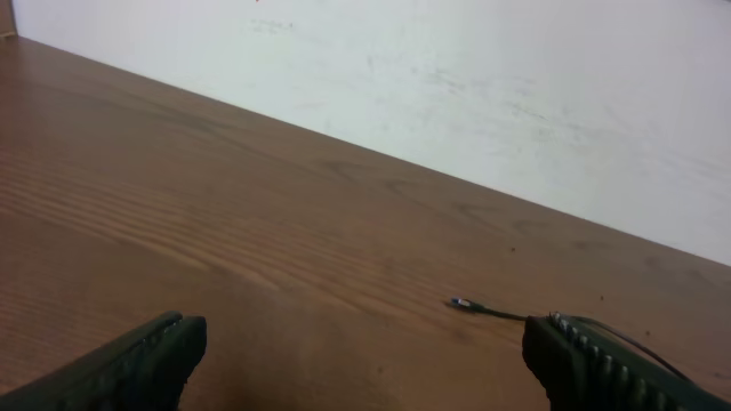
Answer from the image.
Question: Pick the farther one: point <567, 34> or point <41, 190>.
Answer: point <567, 34>

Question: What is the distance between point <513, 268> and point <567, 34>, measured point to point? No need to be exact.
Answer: approximately 338 mm

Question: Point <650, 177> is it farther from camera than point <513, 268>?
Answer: yes

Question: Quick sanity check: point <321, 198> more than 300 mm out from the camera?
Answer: yes

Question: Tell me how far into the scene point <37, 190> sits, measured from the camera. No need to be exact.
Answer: approximately 326 mm

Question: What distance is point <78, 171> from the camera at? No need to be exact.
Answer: approximately 361 mm

